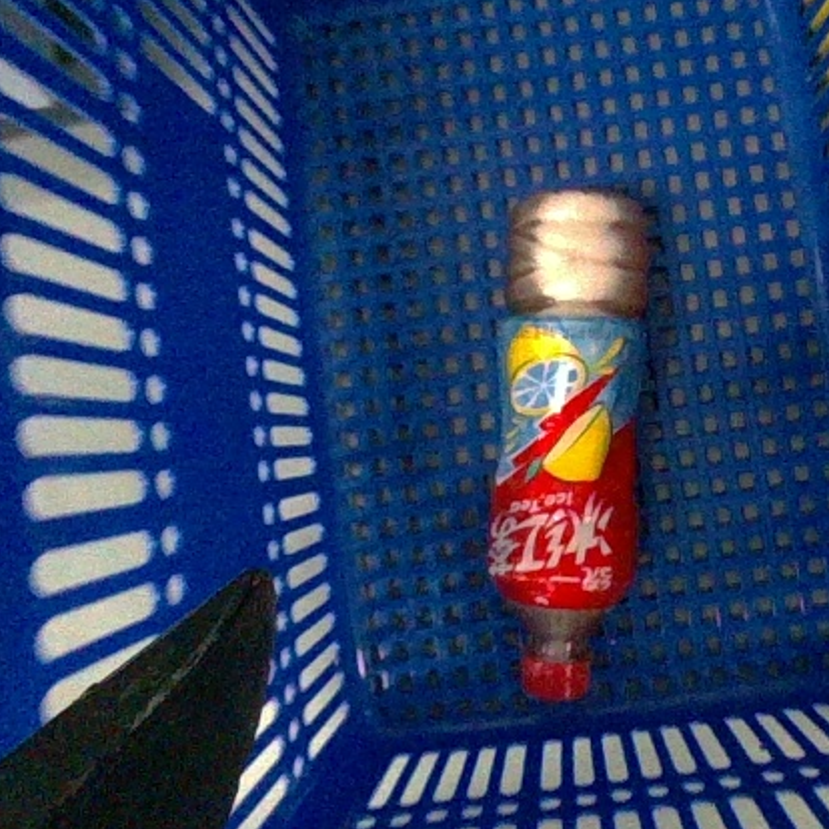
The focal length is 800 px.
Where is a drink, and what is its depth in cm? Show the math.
Pixel: (561, 531)
Opposite edges: (556, 700), (579, 192)
Apparent size = √((579 - 556)² + (700 - 192)²) = 509 px
Real size ≈ 21.6 cm
Distance = focal length × real size / apparent size = 800 × 21.6 / 509 = 33.9 cm
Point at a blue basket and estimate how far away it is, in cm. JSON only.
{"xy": [211, 173], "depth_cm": 30.7}
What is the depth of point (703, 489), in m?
0.37
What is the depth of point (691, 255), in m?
0.38
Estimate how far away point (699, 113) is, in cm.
39.1
